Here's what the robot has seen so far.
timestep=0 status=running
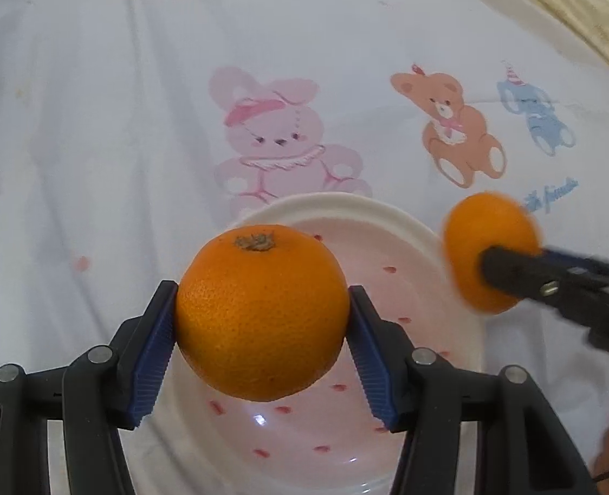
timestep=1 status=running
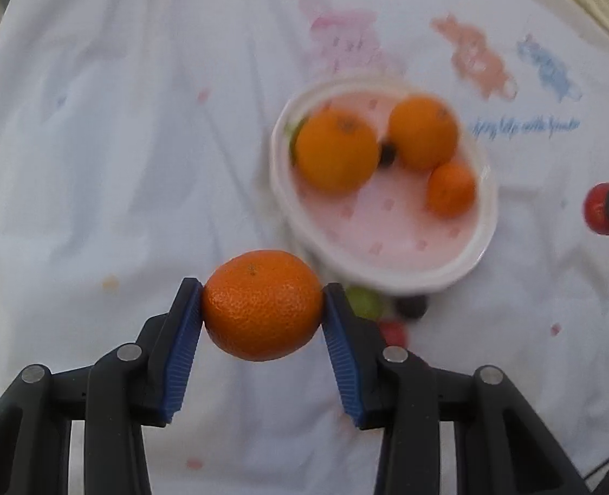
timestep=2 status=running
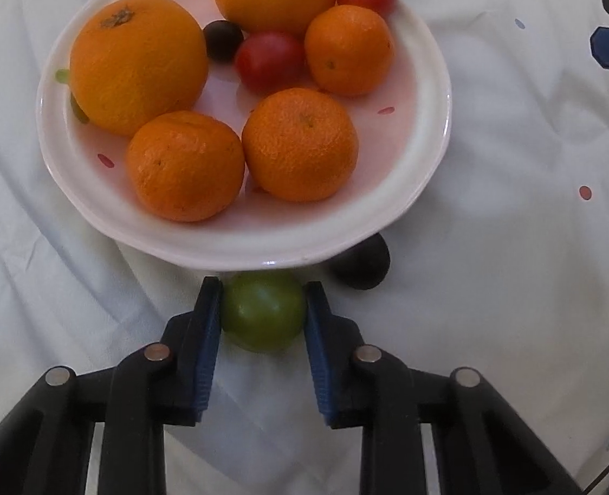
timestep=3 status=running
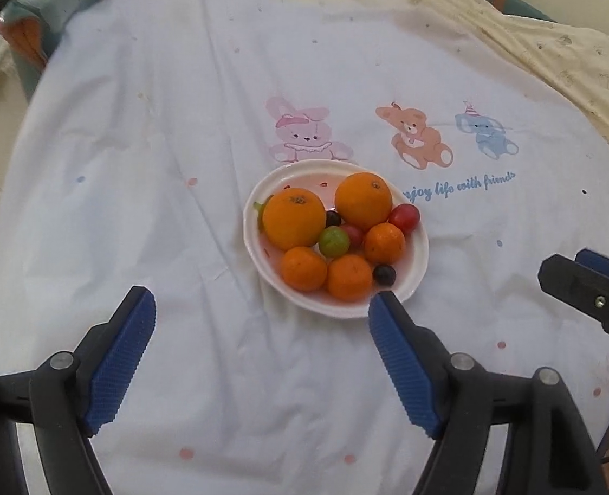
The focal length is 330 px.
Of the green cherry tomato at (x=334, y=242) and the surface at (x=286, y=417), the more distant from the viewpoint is the green cherry tomato at (x=334, y=242).
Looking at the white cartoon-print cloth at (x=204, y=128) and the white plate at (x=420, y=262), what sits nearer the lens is the white plate.
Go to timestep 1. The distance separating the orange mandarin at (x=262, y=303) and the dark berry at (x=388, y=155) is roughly 7.9 in.
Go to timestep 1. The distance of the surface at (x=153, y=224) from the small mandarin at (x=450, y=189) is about 8.5 in.
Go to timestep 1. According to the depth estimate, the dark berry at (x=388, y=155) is 10.4 in from the camera.
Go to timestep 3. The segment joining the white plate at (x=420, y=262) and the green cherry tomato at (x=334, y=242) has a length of 3.9 in.
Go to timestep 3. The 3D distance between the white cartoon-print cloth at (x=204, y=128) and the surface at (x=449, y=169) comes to 13.5 in.
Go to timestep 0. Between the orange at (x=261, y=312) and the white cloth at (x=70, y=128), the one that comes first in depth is the orange.
